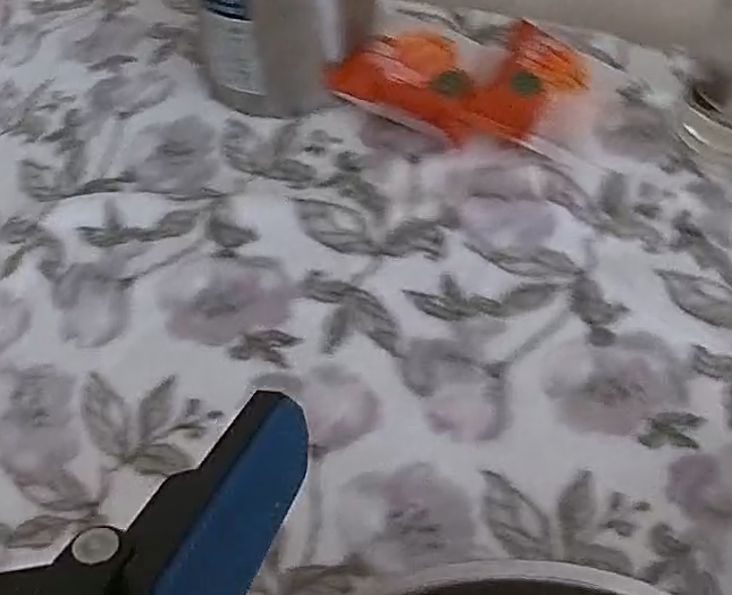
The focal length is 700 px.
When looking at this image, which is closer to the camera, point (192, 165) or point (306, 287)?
point (306, 287)

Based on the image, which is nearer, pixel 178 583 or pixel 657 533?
pixel 178 583

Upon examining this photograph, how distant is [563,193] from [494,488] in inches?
7.26

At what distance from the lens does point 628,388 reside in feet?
1.116

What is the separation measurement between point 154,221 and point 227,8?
0.132 m

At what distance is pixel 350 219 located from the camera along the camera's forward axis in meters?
0.404

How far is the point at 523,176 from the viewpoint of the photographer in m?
0.411

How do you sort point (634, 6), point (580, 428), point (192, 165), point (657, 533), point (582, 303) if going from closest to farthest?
point (657, 533) < point (580, 428) < point (582, 303) < point (192, 165) < point (634, 6)

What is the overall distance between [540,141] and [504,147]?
0.086 feet

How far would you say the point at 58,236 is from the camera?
41.2 cm

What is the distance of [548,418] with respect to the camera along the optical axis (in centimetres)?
33.8

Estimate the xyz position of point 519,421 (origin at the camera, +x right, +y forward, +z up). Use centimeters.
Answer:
(7.4, 33.8, -6.2)

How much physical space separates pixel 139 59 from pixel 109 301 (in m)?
0.207

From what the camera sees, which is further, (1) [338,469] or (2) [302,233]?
(2) [302,233]

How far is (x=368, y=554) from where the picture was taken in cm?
31.1

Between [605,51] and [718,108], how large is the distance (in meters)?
0.118

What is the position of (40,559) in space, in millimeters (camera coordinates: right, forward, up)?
(-176, 316, -134)

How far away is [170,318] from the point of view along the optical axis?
1.248 ft

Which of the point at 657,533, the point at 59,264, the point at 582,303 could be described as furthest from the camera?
the point at 59,264

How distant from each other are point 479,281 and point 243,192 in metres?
0.153

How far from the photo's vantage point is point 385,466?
33.3 centimetres

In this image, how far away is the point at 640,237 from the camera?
1.262 feet

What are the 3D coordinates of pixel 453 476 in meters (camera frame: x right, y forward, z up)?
(0.039, 0.327, -0.086)
